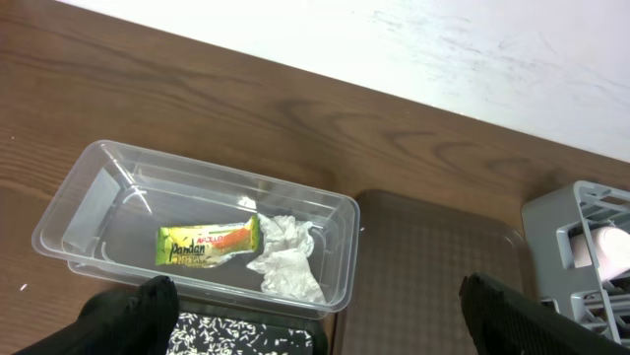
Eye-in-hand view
[request] How far to go forward till I'm level with the yellow-green wrapper @ (x=191, y=246) (cm)?
[reply] 25.8 cm
[request] how far sideways is the yellow-green wrapper @ (x=191, y=246) from the tool tip
Measure in cm.
[reply] 16.1 cm to the left
[request] How far away does the white napkin @ (x=289, y=281) sit from the point where this was shot (cm)?
[reply] 39.6 cm
